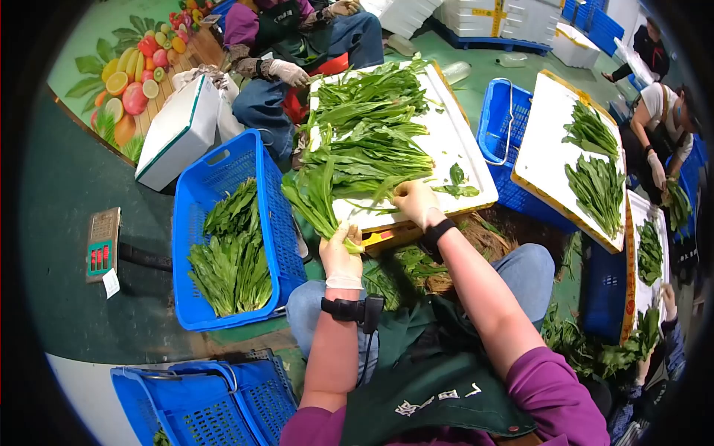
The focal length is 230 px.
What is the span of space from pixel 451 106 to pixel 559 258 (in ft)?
2.543

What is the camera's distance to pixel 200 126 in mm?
716

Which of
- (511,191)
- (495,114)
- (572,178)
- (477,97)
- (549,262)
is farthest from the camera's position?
(477,97)

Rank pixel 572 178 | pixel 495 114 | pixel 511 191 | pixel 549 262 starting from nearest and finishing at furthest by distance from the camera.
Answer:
pixel 549 262, pixel 572 178, pixel 511 191, pixel 495 114

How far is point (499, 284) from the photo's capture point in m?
0.313

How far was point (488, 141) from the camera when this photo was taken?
910mm

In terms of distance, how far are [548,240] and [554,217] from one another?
0.370 feet

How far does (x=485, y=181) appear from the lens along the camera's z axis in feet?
1.660

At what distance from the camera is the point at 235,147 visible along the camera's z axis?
0.698 metres

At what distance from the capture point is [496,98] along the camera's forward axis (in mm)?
748

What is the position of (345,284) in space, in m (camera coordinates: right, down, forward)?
(-0.036, 0.106, 0.363)

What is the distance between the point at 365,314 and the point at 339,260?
101 millimetres

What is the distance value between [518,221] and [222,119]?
4.912ft

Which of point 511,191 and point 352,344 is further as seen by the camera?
point 511,191

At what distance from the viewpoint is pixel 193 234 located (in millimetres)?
680

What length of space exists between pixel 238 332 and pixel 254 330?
9.6cm

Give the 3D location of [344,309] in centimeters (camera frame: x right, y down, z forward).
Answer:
(-3.7, 14.7, 35.1)

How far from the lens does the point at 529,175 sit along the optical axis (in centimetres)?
47.7

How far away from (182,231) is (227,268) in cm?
27.3

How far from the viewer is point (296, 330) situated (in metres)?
0.391

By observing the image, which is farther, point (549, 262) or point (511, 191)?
point (511, 191)

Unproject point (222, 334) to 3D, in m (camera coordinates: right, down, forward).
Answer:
(-0.670, 0.533, 0.803)

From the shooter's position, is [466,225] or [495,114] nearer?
[466,225]
